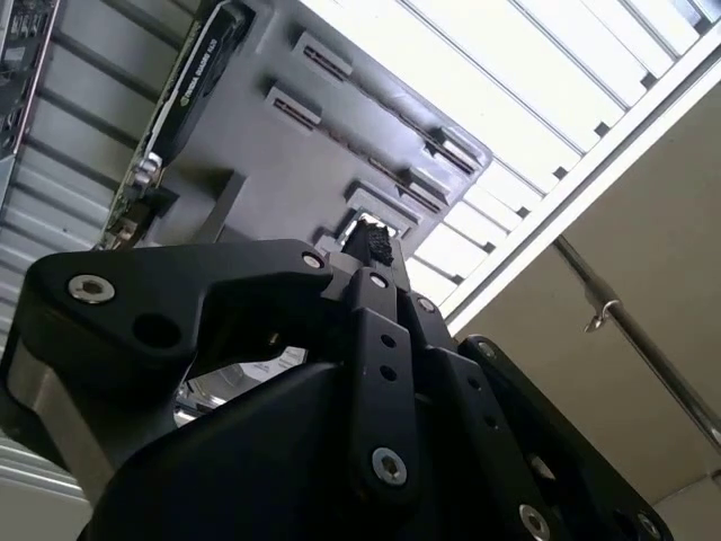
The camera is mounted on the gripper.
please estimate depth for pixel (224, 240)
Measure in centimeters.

33.6

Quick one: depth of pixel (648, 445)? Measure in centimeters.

196.1

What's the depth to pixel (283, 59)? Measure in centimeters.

28.3

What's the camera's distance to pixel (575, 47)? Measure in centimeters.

29.2

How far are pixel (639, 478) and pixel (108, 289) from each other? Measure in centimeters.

265.2

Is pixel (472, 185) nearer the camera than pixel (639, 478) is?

Yes.

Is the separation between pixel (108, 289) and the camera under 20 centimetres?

Yes.

